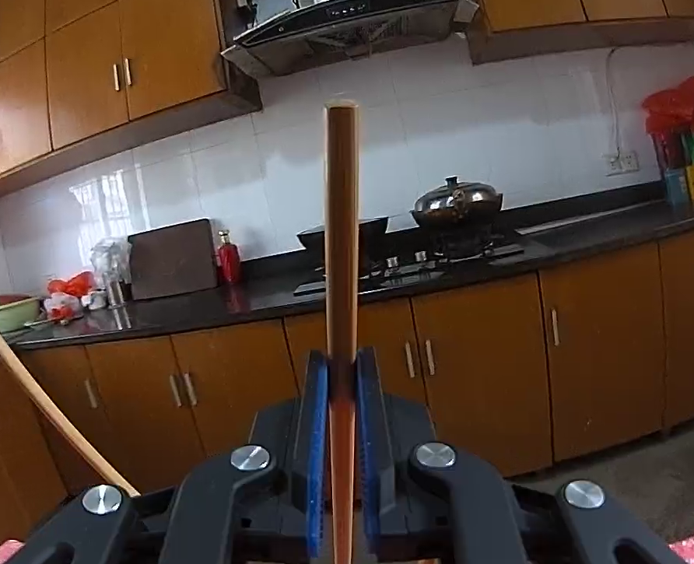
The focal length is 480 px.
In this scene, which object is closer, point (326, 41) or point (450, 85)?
point (326, 41)

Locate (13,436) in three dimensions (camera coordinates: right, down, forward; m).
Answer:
(-1.212, 0.597, 1.386)

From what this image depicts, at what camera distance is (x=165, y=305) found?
1.700 meters

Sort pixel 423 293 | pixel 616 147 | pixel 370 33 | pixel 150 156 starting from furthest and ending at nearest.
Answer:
pixel 150 156, pixel 616 147, pixel 370 33, pixel 423 293

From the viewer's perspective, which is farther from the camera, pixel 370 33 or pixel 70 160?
pixel 70 160

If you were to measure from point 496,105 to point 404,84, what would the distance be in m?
0.363

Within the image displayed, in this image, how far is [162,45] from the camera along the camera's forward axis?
1436mm

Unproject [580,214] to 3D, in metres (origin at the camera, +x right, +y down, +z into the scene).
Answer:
(0.905, -0.248, 1.690)

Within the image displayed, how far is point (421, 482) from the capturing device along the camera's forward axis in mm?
73

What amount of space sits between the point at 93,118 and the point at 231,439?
1.226 m

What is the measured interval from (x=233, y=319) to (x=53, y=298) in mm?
1087

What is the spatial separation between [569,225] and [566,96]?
523 mm

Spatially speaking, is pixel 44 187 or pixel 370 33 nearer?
pixel 370 33

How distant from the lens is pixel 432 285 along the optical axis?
1273 mm

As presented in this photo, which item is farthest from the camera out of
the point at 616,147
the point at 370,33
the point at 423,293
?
the point at 616,147

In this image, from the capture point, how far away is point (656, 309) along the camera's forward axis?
120.8 cm

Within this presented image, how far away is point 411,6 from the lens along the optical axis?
4.210ft

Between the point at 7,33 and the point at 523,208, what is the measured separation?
2.311 metres

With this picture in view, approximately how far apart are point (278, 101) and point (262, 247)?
0.583 metres

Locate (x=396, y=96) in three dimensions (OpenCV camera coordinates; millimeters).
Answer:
(190, -700, 1723)

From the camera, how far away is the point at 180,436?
1452 mm

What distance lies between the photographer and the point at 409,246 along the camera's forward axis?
1592mm

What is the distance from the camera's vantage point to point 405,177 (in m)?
1.767
